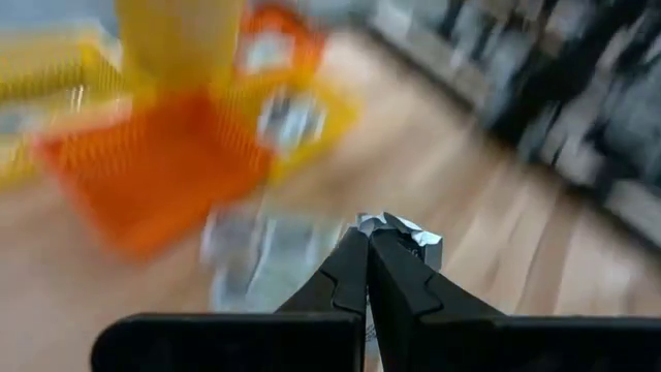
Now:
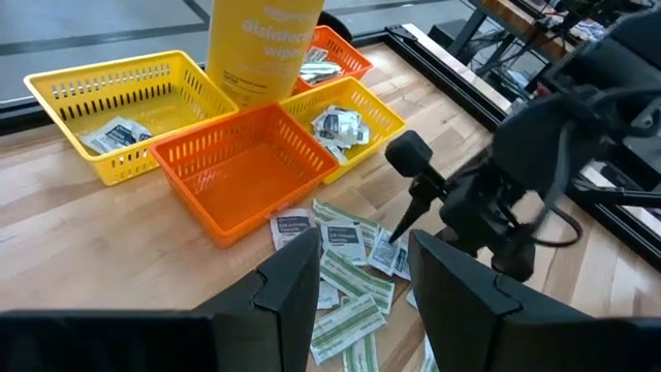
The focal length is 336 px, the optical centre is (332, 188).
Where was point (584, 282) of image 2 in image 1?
[566, 281]
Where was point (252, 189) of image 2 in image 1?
[177, 192]
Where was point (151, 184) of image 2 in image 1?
[44, 190]
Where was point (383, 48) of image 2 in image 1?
[347, 36]
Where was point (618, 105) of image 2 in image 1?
moved
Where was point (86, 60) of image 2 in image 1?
hidden
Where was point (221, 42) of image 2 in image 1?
[125, 18]
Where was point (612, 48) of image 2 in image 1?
moved
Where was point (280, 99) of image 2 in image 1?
[210, 87]
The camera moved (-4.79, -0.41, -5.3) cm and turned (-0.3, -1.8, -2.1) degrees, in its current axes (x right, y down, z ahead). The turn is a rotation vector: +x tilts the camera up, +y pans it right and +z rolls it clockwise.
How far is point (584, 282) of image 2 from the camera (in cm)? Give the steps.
Same point in image 1: (566, 281)
Lens distortion: small
Without the rotation = (566, 281) rotated by (0.3, 1.8, 2.1) degrees = (578, 290)
Parallax in y = 290 − 282 = 8 px, too small to triangulate
Depth by eye ≈ 48.9 cm
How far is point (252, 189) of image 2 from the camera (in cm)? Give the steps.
Same point in image 1: (177, 192)
Lens distortion: small
Without the rotation = (177, 192) rotated by (0.3, 1.8, 2.1) degrees = (190, 185)
Parallax in x = 190 − 252 = -62 px
Pixels from centre = 190 − 332 = -142 px
Depth = (focal length × move right − pixels from centre × move ahead) ÷ parallax = (336 × (-4.79) − (-142) × (-5.3)) ÷ (-62) = (-1609.44 − 752.6) ÷ (-62) = -2362.04 ÷ (-62) = 38.1 cm
